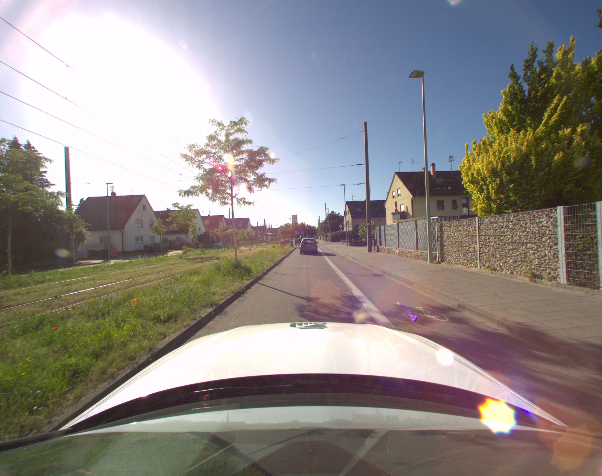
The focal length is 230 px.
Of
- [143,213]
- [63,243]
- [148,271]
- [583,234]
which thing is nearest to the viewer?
[583,234]

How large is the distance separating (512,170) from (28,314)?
1325 cm

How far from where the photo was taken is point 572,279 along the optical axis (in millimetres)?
5056

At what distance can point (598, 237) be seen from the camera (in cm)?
454

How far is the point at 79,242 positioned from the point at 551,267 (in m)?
33.2

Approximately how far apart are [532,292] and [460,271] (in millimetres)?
2845

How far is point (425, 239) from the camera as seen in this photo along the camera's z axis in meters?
11.5

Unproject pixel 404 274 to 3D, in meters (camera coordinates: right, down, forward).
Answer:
(3.65, 1.37, 8.29)

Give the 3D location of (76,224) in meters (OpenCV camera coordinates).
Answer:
(-19.87, -1.01, 19.55)

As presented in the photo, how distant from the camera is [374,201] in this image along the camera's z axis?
61.2 meters

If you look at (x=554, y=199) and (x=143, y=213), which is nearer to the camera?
(x=554, y=199)

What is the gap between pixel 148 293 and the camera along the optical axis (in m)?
6.07

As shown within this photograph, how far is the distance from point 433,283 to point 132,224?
43.2 meters

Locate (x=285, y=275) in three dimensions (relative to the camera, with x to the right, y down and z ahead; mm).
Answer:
(-785, 1561, 9141)

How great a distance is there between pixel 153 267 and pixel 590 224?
1676 cm

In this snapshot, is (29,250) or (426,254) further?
(29,250)

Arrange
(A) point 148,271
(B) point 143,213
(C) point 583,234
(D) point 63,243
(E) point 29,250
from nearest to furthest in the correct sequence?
(C) point 583,234
(A) point 148,271
(E) point 29,250
(D) point 63,243
(B) point 143,213

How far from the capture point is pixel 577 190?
7.01 meters

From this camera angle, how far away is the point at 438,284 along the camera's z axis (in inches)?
251

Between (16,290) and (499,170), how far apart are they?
1602 centimetres

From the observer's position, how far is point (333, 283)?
7.44 metres

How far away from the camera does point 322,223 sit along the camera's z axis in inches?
2970

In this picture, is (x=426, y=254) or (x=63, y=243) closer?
(x=426, y=254)
